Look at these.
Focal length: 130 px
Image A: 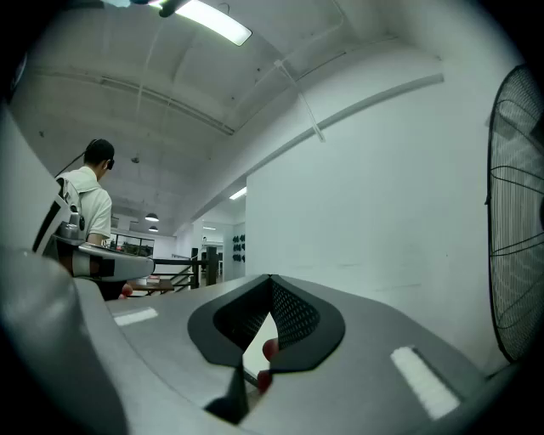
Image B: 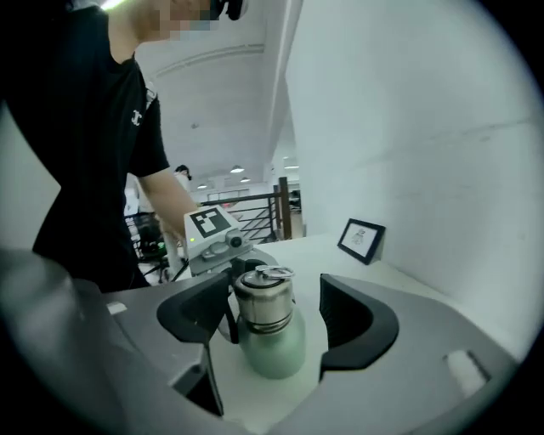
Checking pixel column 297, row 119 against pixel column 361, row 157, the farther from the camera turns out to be pixel column 297, row 119.
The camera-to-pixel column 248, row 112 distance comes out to 279.8 centimeters.
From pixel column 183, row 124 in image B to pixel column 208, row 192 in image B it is 273.2 centimeters.
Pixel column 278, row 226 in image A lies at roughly 104.9 centimeters from the camera.
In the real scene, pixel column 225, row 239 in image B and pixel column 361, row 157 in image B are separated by 42.2 centimeters, point to point.
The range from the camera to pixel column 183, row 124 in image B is 257.9 centimeters.
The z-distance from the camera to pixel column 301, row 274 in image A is 82.4 centimeters.
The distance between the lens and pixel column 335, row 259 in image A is 69.7 centimeters.
